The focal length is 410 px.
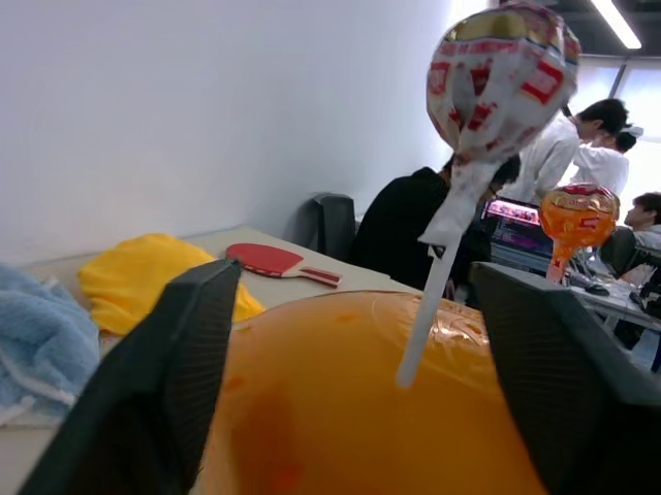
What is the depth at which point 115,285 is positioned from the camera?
1.806ft

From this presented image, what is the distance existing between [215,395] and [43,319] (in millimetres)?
379

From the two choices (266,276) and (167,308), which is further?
(266,276)

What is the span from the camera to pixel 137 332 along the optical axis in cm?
6.6

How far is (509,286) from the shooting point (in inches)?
3.42

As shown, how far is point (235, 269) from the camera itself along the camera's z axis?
0.10 meters

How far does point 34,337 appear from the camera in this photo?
364 mm

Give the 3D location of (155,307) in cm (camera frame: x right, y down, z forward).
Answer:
(-3.0, 1.0, 7.1)

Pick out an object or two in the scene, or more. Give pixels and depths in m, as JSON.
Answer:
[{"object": "pink-silver stick", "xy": [428, 308], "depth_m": 0.109}]

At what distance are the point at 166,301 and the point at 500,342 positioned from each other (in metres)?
0.07

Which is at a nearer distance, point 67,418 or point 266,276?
point 67,418

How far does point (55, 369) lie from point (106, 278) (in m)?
0.23

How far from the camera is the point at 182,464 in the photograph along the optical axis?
0.226 ft

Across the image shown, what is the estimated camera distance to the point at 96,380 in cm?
6.1

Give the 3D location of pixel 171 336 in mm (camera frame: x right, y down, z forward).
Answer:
(-25, 14, 64)

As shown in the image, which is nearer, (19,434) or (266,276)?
(19,434)

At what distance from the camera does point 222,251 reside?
32.62 inches

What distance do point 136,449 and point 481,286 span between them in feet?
0.26
